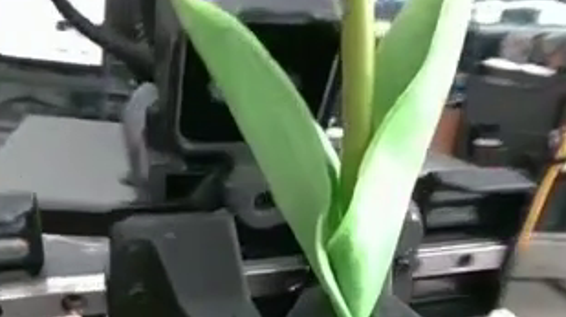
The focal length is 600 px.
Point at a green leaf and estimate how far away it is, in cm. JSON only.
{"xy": [361, 244], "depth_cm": 9.4}
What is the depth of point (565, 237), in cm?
401.3
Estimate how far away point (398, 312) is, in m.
0.093
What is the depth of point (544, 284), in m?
3.401
